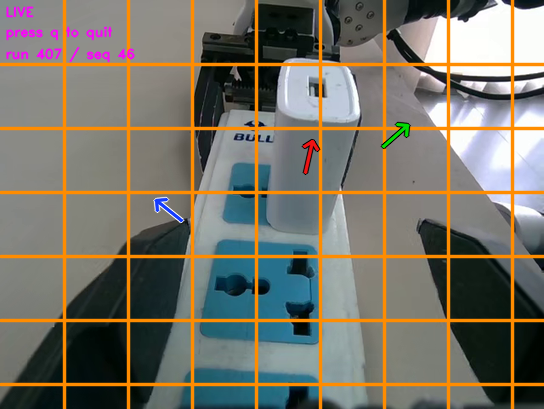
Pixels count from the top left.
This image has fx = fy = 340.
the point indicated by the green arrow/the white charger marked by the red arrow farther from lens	the point indicated by the green arrow
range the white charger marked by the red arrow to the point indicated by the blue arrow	10.8cm
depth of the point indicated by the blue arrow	17.6cm
